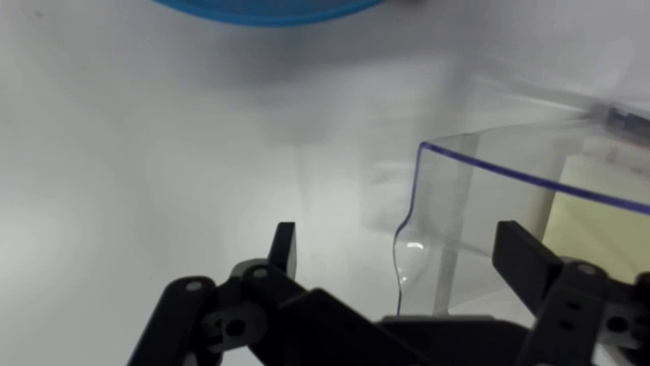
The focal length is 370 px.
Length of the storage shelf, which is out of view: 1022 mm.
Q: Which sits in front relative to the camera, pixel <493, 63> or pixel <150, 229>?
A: pixel <493, 63>
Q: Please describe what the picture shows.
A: The picture shows the black fingers of a gripper above a white surface, with a transparent plastic object and something pale yellow at the right and part of a blue item at the top.
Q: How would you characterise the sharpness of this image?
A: Somewhat soft and blurry
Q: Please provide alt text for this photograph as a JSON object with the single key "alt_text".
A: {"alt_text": "Black gripper fingers near a clear plastic object on a white surface, with the edge of a blue item at the top."}
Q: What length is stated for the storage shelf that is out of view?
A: The stated length of the storage shelf is 1022 mm.
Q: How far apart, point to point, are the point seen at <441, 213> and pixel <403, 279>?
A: about 53 mm
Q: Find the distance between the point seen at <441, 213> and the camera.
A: about 217 mm
